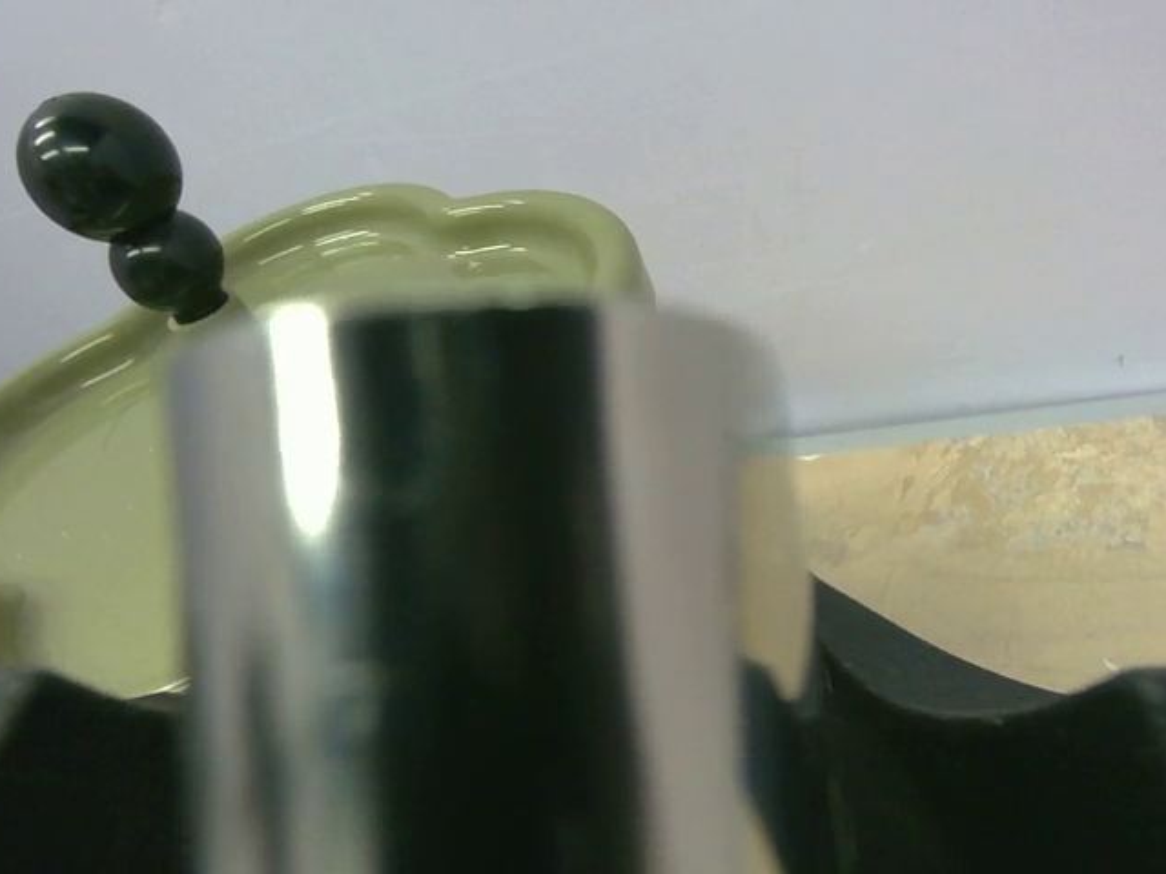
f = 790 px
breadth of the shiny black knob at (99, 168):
2.3 centimetres
